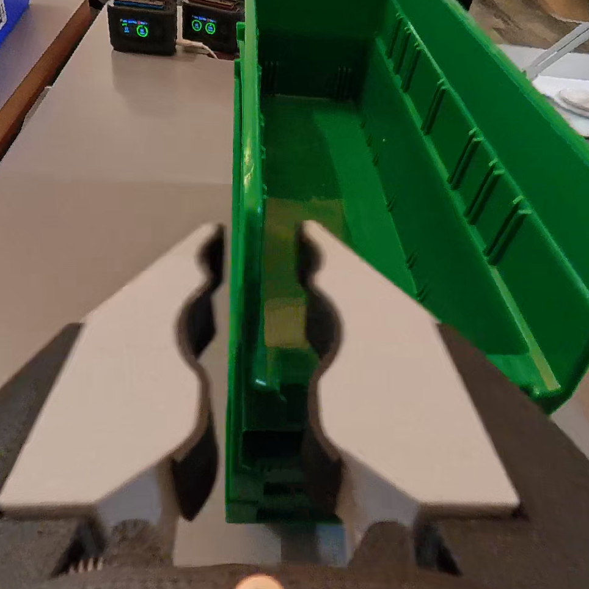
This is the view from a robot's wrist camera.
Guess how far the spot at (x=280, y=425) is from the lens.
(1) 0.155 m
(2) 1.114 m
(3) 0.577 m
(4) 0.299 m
(1) 0.155 m
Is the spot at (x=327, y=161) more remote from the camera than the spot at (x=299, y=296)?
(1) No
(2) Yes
(2) Yes
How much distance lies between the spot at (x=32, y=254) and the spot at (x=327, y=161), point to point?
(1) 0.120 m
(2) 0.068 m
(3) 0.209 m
(3) 0.209 m
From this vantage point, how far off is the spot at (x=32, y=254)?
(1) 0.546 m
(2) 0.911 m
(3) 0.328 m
(3) 0.328 m
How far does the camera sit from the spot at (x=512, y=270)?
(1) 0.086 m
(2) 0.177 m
(2) 0.177 m
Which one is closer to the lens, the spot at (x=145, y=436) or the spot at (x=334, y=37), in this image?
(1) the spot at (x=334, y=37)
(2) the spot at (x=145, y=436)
(2) the spot at (x=145, y=436)
